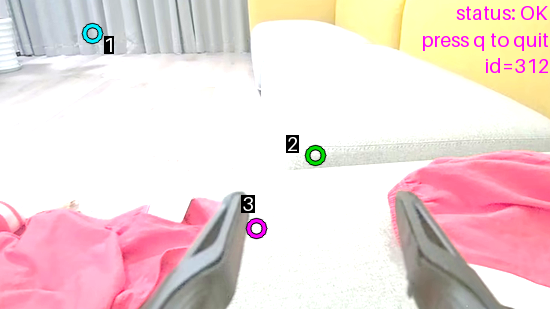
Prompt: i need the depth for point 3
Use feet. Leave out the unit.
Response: 1.0

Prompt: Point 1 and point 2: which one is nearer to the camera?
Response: point 2

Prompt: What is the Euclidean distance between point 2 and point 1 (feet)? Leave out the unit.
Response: 11.5

